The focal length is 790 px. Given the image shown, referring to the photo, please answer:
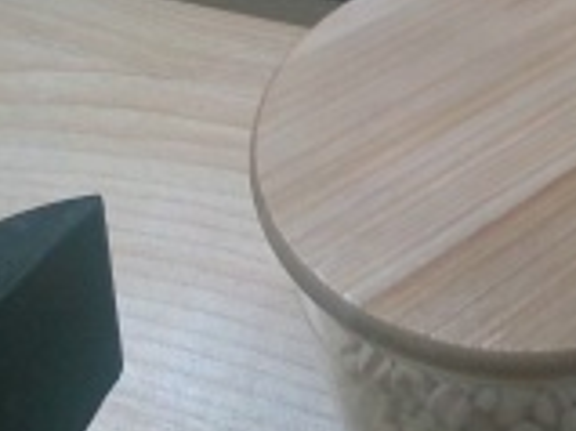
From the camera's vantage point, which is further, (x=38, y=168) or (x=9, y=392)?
(x=38, y=168)

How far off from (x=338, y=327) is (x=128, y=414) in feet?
0.319

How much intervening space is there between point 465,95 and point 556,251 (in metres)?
0.025

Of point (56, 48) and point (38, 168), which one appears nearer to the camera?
point (38, 168)

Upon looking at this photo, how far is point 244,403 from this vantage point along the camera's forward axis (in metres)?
0.170

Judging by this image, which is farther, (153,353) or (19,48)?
(19,48)

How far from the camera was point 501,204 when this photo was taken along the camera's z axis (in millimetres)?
87

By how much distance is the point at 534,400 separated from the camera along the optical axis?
9.0 cm

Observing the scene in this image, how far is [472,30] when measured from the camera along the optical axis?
10.3 cm

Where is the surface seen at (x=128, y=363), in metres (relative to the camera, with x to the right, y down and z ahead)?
(-0.033, 0.032, 0.180)

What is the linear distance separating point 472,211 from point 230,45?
160 millimetres

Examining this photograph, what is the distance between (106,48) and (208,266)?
0.086 metres

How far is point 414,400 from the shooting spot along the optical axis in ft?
0.324

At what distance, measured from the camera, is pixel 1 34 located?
0.252m

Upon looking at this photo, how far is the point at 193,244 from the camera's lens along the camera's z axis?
19.5 centimetres

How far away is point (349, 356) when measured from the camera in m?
0.098

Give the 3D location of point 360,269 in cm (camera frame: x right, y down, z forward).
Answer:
(0.8, 0.6, 8.5)
